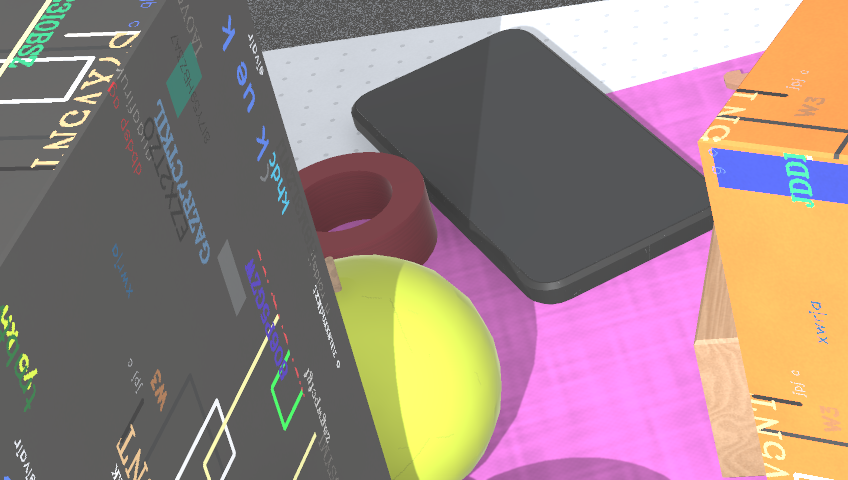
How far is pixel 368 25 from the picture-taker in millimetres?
2410

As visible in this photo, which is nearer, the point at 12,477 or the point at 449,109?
the point at 12,477

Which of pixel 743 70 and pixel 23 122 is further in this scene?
pixel 743 70

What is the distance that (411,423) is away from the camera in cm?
78.0

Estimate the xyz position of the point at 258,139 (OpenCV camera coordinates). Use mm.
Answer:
(-38, -23, 679)

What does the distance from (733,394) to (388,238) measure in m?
0.155

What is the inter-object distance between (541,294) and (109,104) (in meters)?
0.293

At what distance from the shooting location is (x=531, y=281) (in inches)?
34.71

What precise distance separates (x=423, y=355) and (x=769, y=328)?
0.492 feet

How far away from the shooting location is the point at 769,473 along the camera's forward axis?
68.3 centimetres

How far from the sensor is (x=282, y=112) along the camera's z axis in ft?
3.314

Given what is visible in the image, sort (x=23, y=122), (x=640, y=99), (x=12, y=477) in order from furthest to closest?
(x=640, y=99) → (x=23, y=122) → (x=12, y=477)

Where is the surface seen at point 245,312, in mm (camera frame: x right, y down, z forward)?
(-41, 16, 671)

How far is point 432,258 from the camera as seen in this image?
0.917 metres

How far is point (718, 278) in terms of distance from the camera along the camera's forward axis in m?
0.795

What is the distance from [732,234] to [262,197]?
0.111 m

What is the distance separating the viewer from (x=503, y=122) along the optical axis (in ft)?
3.132
